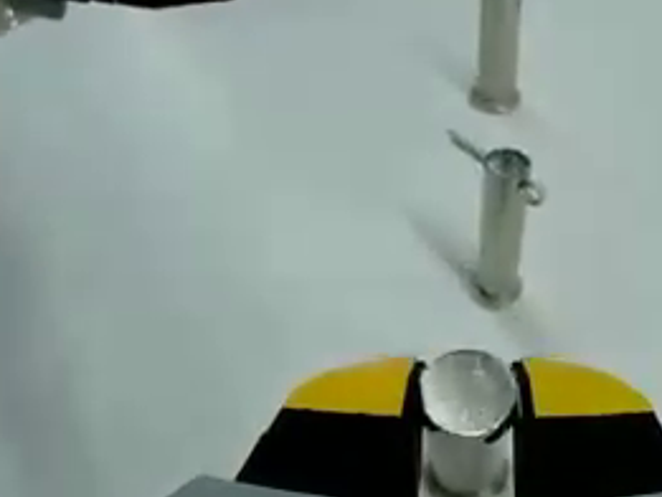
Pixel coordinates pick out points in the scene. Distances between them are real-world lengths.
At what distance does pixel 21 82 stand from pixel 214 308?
0.29 metres

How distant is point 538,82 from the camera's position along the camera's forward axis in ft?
0.89

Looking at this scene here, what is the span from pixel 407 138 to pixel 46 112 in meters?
0.24

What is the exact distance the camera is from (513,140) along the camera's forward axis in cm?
24.2

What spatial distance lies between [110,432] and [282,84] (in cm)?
21.0

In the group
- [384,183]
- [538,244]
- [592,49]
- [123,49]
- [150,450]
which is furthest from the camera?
[123,49]

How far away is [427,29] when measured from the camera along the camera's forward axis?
0.32 m

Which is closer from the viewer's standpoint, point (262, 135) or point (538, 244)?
point (538, 244)

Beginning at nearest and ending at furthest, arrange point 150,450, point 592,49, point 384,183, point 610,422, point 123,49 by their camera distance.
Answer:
point 610,422
point 150,450
point 384,183
point 592,49
point 123,49

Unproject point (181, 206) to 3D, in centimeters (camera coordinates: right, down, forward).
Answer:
(-7.0, -1.7, 24.6)

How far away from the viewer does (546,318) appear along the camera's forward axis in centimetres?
18.0

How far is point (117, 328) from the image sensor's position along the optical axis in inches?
8.08

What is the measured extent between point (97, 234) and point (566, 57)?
0.28 meters

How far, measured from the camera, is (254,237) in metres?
0.23

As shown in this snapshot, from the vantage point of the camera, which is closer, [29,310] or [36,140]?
[29,310]

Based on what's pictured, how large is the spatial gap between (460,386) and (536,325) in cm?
8.1

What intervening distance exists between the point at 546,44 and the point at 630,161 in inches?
4.53

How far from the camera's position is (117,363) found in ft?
0.64

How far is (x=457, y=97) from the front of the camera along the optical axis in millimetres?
270

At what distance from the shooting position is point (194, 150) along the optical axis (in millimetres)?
272

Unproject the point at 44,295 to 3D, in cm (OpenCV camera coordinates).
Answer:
(-13.1, 2.8, 22.1)

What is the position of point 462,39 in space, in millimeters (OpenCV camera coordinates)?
(81, -130, 310)

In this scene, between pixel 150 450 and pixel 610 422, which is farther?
pixel 150 450
